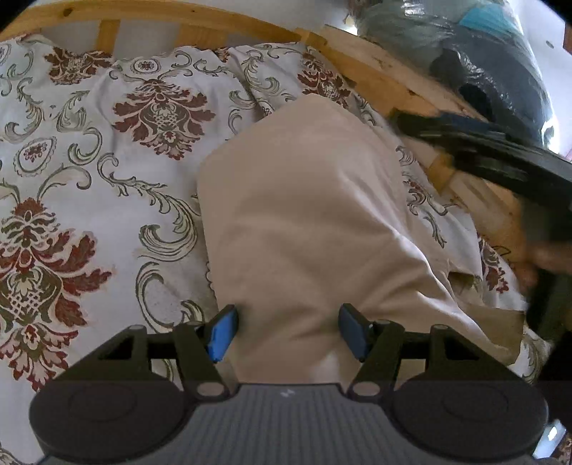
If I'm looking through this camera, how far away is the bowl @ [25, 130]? no bowl in view
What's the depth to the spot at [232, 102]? approximately 14.9 inches
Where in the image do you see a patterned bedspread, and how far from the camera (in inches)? [89, 172], 8.7 inches
